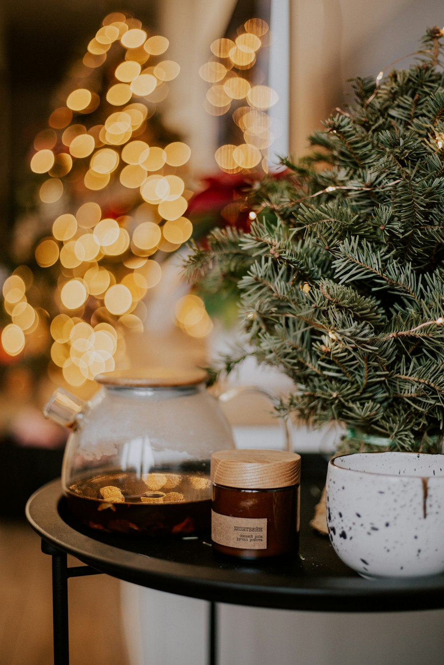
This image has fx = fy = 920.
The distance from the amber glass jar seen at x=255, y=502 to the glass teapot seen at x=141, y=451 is 131 millimeters.
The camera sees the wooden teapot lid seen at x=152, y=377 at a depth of 813 millimeters.
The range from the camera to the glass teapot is 786 millimeters.
